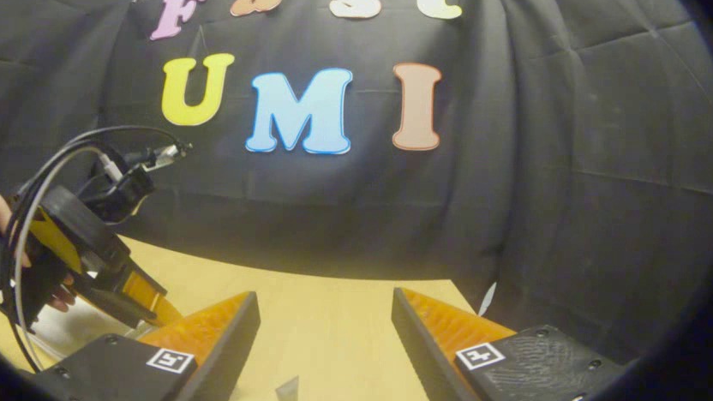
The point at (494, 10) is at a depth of 63.8 cm.
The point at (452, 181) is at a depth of 80.5 cm.
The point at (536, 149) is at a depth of 66.6 cm.
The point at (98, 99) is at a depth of 69.9 cm.
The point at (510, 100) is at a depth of 70.5 cm.
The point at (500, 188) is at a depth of 77.3 cm.
